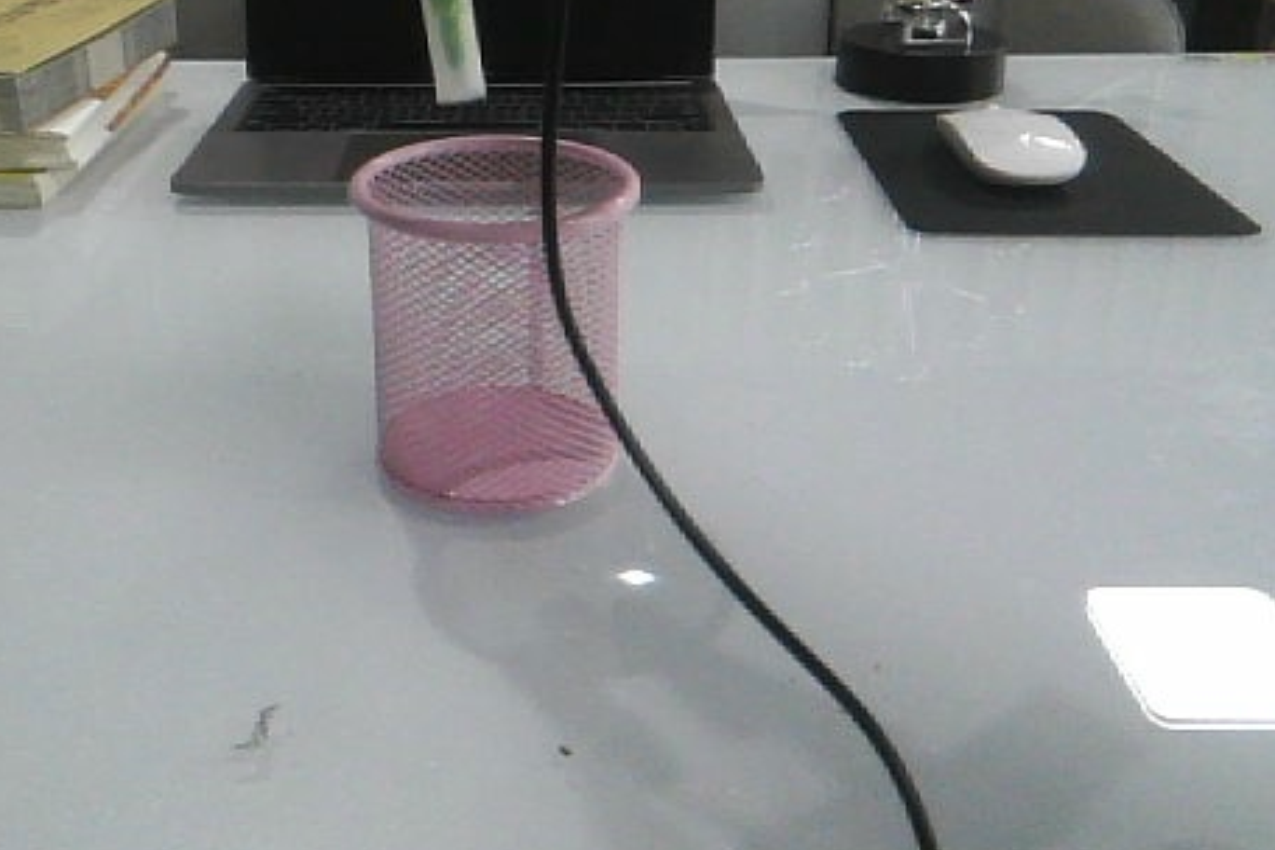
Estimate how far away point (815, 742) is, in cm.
34.3
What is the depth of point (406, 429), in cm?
43.0
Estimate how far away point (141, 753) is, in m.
0.341
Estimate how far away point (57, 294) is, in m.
0.603
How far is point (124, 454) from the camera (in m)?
0.475
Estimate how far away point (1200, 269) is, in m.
0.617
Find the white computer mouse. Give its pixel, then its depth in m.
(996, 143), 0.703 m
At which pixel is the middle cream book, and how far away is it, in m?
(60, 143), 0.697 m
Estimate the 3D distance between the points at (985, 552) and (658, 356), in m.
0.164
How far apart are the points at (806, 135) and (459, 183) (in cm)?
40.4
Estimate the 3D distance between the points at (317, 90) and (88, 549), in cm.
50.7
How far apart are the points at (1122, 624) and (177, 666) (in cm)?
26.0
